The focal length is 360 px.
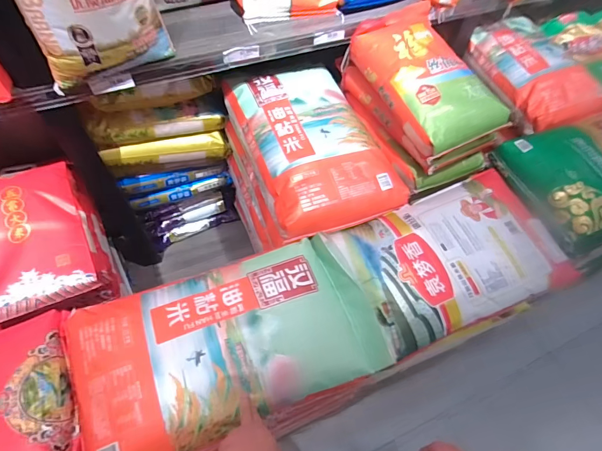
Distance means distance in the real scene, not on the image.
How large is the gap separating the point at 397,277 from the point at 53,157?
1.13 meters

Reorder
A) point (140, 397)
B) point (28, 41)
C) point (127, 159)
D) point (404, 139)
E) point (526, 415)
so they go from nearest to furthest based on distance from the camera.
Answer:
point (140, 397) < point (28, 41) < point (404, 139) < point (127, 159) < point (526, 415)

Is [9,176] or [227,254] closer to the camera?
[9,176]

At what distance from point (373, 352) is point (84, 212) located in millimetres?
906

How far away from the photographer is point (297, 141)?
99.5 cm

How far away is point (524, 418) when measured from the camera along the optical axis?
1.53m

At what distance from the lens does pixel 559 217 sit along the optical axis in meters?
0.99

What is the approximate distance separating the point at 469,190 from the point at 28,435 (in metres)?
1.14

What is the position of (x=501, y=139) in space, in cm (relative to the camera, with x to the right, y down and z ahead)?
(67.6, -29.0, 123.3)

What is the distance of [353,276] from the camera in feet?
2.94

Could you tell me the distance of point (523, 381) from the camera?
5.066ft

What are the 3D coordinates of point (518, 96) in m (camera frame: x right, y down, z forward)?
(0.723, -0.430, 1.210)

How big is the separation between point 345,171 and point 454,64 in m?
0.44

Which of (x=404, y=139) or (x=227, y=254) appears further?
(x=227, y=254)

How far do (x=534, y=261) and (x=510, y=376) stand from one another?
0.89m

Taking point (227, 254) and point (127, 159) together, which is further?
point (227, 254)

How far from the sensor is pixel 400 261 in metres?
0.90

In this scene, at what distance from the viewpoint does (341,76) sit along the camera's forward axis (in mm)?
1201

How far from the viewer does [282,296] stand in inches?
32.85

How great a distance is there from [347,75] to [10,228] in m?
1.06

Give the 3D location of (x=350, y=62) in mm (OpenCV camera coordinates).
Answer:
(152, -503, 1128)

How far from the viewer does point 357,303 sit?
890 millimetres

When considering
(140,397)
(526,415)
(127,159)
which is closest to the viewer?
(140,397)
